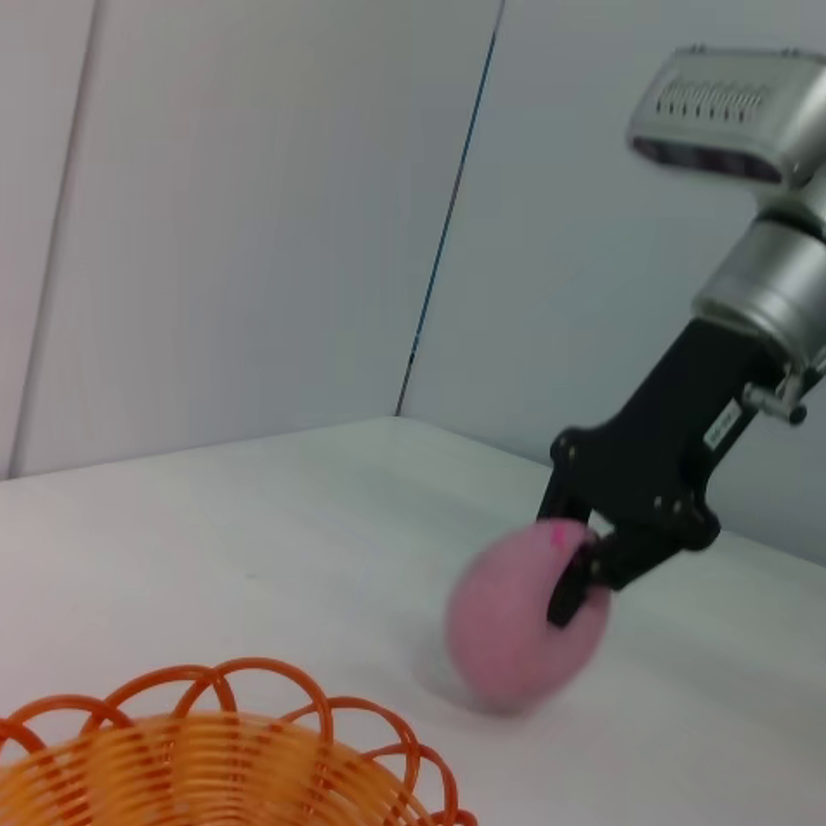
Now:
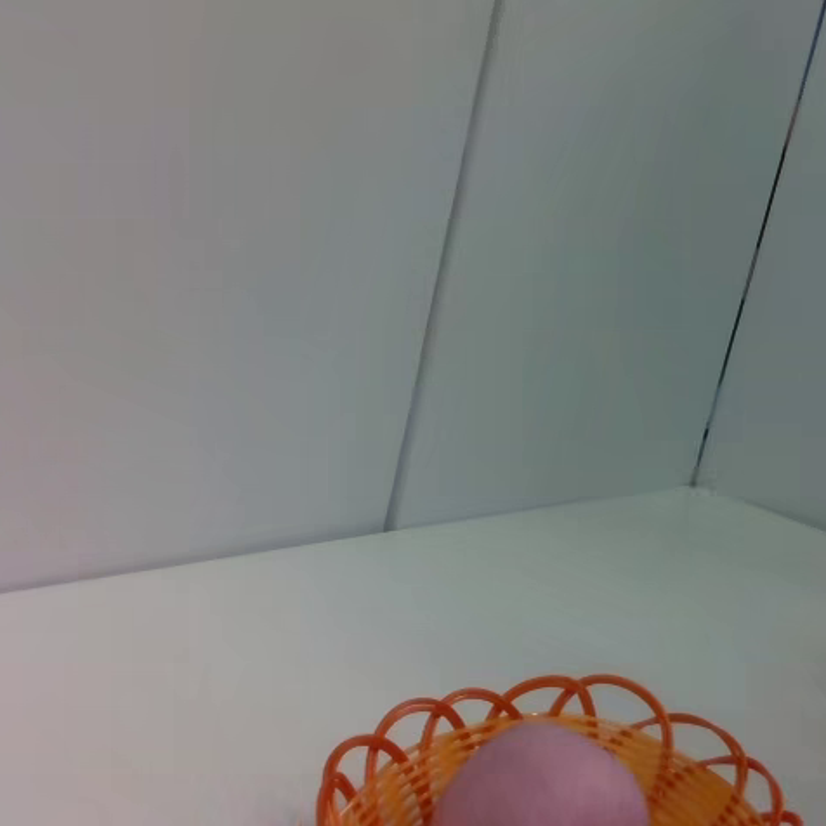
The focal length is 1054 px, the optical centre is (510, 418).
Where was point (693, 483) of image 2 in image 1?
[397, 412]
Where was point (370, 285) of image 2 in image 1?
out of view
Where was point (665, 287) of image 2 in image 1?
[359, 196]
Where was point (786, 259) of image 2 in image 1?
[491, 174]
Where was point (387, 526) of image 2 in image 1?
[12, 473]
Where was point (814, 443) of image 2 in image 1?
[519, 370]
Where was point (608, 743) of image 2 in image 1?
[251, 743]
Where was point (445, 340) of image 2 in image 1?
[78, 246]
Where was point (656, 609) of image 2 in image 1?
[342, 558]
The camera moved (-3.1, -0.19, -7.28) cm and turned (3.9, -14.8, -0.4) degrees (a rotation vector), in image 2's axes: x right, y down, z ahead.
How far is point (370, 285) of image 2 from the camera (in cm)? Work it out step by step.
Match in image 1: out of view, so can't triangulate
Estimated depth ≈ 58.7 cm
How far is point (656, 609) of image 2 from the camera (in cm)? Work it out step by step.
Match in image 1: (342, 558)
Lens distortion: small
Without the rotation = (342, 558) rotated by (-3.9, 14.8, 0.4) degrees = (615, 631)
Shift in x = 615 - 656 = -41 px
Pixels from centre = 615 - 510 = 105 px
Depth = (focal length * move right - pixels from centre * move ahead) / shift = (1054 * (-3.1) - 105 * (-7.28)) / (-41) = (-3267.4 - (-764.4)) / (-41) = -2503 / (-41) = 61.0 cm
